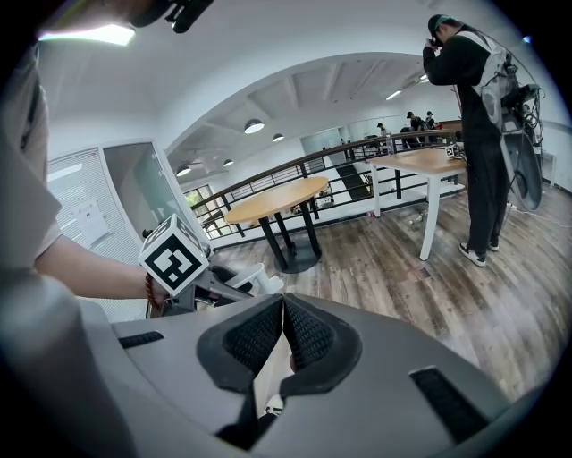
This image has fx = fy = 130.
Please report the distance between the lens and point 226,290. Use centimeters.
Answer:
Close to 19.2cm.
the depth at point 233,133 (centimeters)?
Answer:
495.0cm or so.
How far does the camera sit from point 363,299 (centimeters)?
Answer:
81.6cm, roughly.
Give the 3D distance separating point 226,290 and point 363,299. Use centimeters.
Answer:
I'd say 99.5cm.
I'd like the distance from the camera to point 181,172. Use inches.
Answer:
That's 134.9in.
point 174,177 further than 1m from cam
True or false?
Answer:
true
